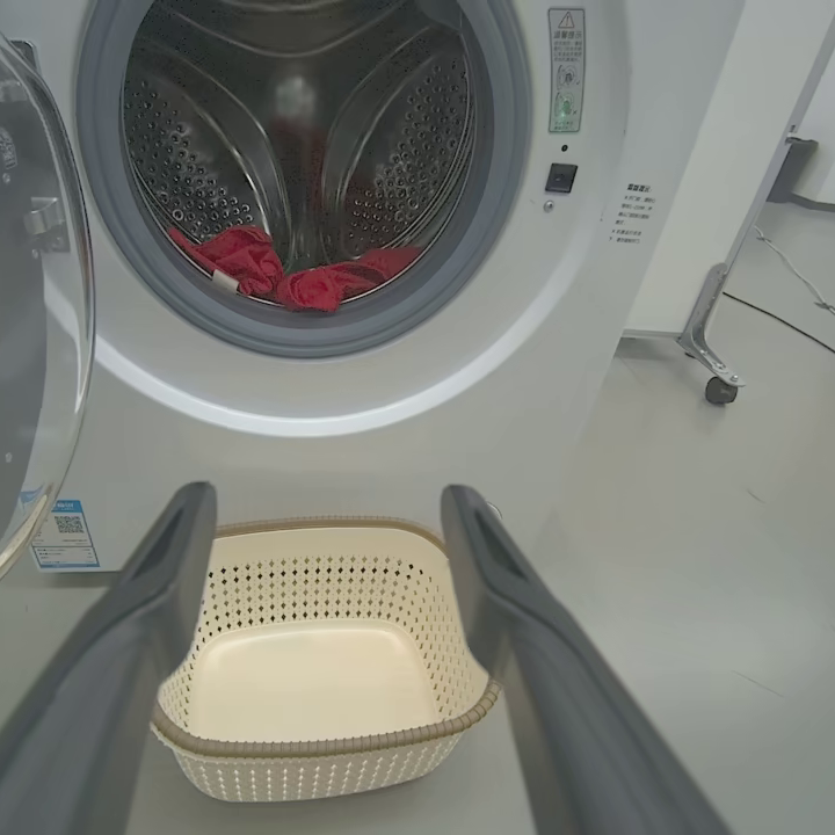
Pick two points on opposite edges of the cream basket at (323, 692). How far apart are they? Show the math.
Real size ≈ 23.5 cm
Endpoints: (309, 522), (333, 796)
Size in pixels = √((333 − 309)² + (796 − 522)²) = 275 px
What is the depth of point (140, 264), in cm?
44.3
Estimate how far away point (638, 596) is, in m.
0.707
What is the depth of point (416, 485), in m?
0.592
